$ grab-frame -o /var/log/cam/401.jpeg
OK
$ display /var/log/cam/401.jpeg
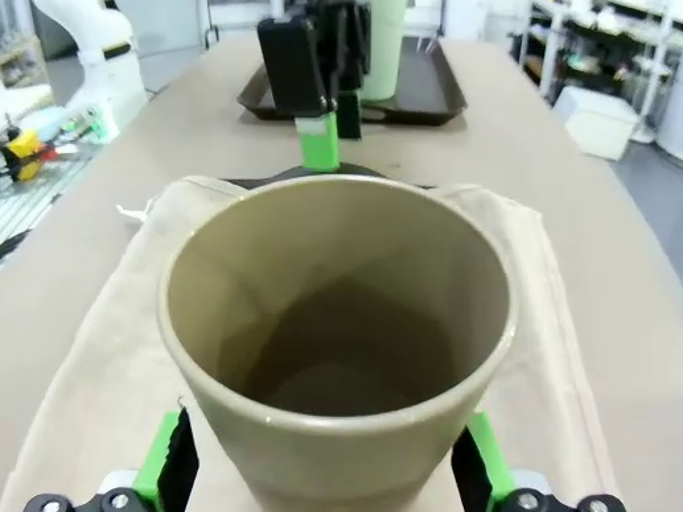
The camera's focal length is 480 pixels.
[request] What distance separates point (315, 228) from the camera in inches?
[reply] ~5.0 inches.
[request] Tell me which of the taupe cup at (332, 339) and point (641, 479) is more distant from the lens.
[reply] Point (641, 479).
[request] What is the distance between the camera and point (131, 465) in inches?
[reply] ~8.8 inches.
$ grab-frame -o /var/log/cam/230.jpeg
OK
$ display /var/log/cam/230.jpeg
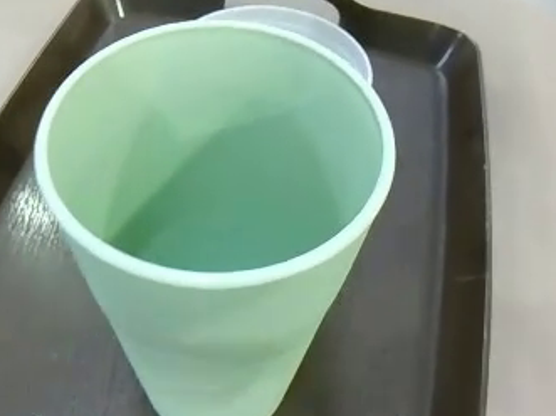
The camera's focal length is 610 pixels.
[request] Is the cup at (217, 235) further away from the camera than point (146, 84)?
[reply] Yep.
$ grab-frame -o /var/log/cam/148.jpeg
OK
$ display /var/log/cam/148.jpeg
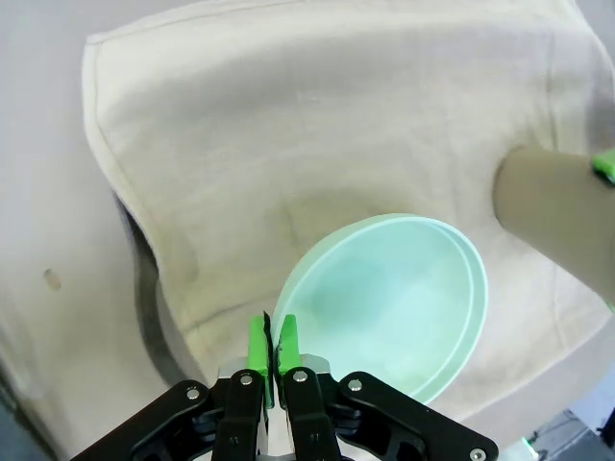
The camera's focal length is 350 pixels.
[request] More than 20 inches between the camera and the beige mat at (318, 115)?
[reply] Nope.
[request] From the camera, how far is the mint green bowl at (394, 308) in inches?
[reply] ~6.6 inches.
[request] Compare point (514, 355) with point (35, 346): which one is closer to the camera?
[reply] Point (35, 346).
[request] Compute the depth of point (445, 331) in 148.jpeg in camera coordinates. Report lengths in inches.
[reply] ~6.8 inches.
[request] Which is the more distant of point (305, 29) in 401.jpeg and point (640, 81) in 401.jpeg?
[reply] Point (640, 81) in 401.jpeg.
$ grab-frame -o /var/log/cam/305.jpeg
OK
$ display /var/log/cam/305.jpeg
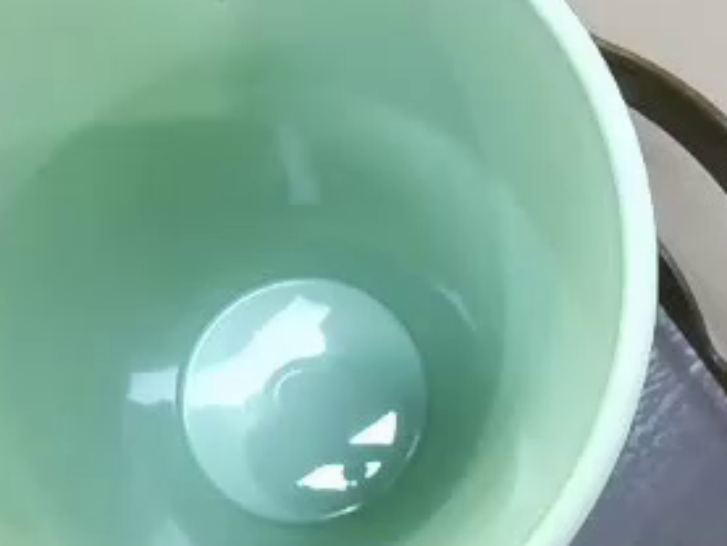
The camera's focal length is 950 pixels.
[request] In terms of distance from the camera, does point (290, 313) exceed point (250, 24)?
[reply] Yep.
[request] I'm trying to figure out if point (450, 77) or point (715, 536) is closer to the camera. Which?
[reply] Point (450, 77).
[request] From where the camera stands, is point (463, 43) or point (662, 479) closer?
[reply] Point (463, 43).
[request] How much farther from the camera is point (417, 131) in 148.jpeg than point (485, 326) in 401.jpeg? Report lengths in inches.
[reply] 3.7 inches.
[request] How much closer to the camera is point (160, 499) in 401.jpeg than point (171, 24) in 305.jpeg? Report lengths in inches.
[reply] 0.9 inches.
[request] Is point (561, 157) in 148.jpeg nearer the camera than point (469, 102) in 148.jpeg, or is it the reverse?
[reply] Point (561, 157) in 148.jpeg.
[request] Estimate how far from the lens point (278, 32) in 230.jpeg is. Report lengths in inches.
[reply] ~6.6 inches.
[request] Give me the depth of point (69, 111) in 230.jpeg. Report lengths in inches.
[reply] ~6.0 inches.
